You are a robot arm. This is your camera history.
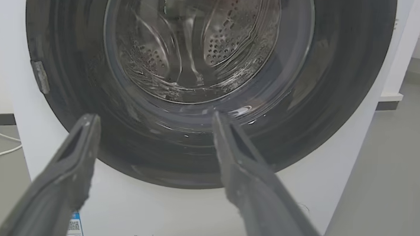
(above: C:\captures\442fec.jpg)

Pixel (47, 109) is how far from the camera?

It's about 16.5 inches away.

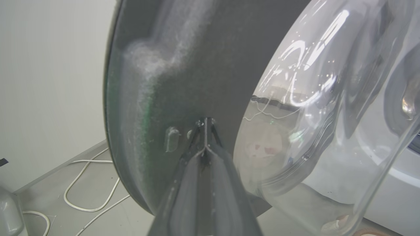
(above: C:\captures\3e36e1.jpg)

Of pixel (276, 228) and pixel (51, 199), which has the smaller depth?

Pixel (276, 228) sits closer.

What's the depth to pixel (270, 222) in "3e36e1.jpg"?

Estimated at 21.0 inches.

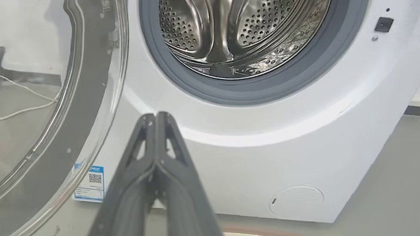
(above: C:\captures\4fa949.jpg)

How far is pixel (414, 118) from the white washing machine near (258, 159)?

Around 40.8 inches, point to point.

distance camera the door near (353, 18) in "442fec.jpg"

Depth: 16.4 inches.

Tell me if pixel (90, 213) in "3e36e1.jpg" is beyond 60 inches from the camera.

nope

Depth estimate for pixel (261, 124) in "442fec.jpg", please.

19.6 inches from the camera.

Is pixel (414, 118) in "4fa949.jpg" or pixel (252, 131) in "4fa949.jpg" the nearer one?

Pixel (252, 131) in "4fa949.jpg" is in front.

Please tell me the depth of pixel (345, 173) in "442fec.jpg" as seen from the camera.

That's 24.3 inches.

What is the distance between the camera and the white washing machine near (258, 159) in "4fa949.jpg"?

It's 23.5 inches away.

